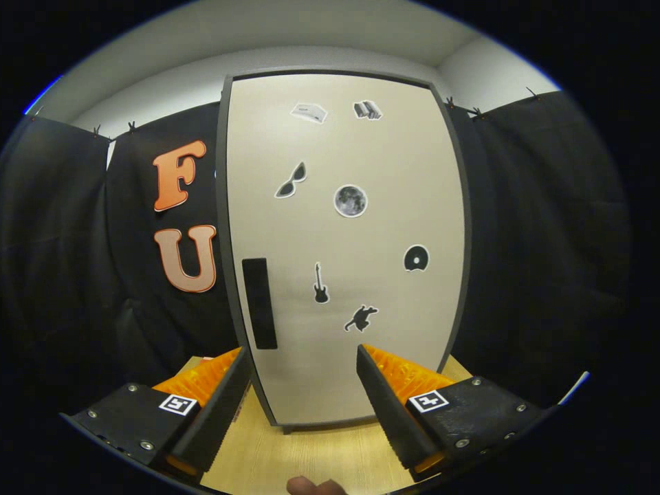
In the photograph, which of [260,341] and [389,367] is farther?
[260,341]

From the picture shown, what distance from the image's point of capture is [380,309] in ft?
1.06

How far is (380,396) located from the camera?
0.10 metres

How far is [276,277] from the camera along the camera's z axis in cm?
29.8

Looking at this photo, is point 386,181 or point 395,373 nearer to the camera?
point 395,373

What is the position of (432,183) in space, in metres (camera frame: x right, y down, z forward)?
(0.159, -0.113, 0.310)

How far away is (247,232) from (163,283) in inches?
32.40

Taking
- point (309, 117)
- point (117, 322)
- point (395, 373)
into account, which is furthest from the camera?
point (117, 322)

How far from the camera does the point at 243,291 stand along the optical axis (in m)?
0.29

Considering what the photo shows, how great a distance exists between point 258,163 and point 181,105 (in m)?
1.05

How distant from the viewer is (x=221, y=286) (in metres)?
0.82

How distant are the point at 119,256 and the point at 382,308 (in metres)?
1.09

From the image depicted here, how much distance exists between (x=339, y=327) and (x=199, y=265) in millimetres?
727

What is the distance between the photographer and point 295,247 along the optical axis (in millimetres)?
297

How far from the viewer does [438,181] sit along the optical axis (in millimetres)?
311

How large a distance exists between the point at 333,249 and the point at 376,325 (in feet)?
0.50

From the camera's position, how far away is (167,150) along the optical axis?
72.6cm

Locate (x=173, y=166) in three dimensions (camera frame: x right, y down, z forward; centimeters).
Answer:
(-65.8, -41.9, 74.0)

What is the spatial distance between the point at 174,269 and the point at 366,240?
85.9cm

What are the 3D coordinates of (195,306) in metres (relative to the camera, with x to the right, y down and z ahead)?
(-0.575, 0.293, 0.816)

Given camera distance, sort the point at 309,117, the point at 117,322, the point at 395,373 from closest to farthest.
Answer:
1. the point at 395,373
2. the point at 309,117
3. the point at 117,322

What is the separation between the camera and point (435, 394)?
0.07 m

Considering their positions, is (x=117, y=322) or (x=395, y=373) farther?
(x=117, y=322)
